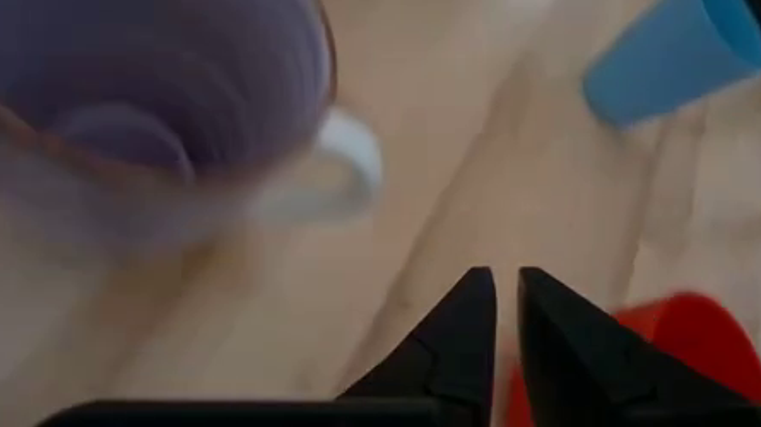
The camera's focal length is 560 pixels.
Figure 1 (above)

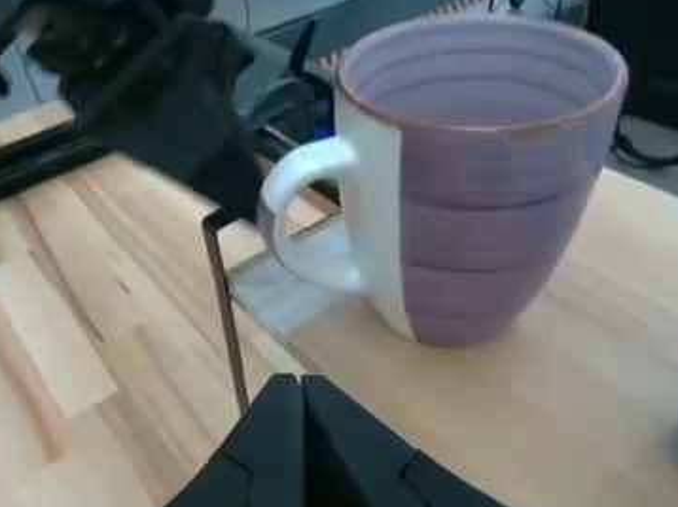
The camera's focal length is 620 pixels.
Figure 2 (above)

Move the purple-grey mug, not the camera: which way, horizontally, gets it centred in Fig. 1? right
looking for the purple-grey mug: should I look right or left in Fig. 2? right
